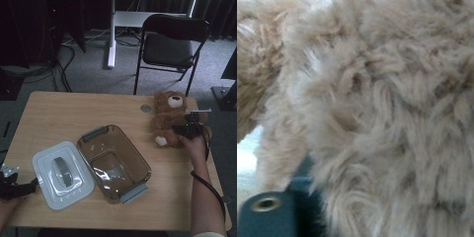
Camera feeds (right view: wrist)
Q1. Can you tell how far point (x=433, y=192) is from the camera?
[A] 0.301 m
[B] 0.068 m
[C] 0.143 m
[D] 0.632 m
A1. [B]

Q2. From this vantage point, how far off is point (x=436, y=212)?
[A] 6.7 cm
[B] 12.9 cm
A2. [A]

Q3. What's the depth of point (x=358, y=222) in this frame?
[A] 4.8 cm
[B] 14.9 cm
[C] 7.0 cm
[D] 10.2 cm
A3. [C]

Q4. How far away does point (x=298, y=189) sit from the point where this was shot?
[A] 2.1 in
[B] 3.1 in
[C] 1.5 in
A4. [B]

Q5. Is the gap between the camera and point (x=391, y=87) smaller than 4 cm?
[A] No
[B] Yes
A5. [A]

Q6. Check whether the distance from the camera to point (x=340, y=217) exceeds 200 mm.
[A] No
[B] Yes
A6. [A]

